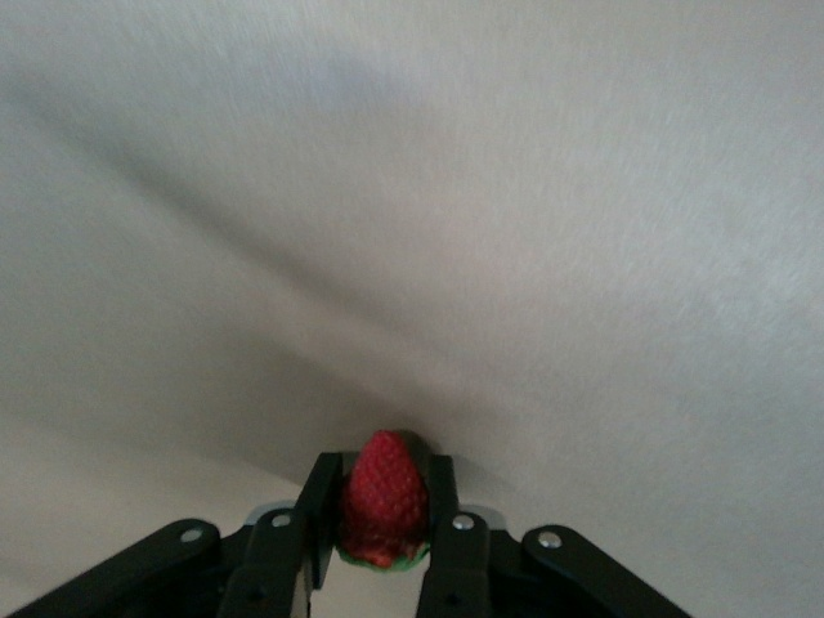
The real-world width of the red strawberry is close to 2 cm.
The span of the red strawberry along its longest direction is 4 cm.
